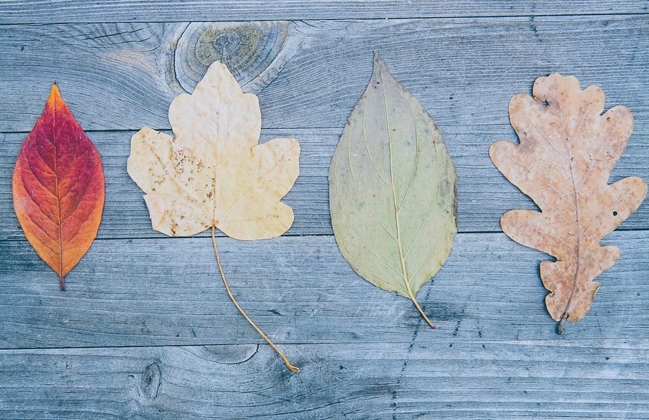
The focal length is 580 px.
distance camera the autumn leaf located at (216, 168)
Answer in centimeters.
18.2 cm from the camera.
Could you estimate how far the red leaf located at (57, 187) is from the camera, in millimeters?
I'd say 182 mm.
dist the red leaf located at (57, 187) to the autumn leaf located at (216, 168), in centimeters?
It comes to 5.0 cm.
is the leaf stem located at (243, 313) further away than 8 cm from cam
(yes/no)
yes
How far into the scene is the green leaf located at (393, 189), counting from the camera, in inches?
Estimated at 7.2 in.
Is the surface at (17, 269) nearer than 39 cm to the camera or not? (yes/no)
yes
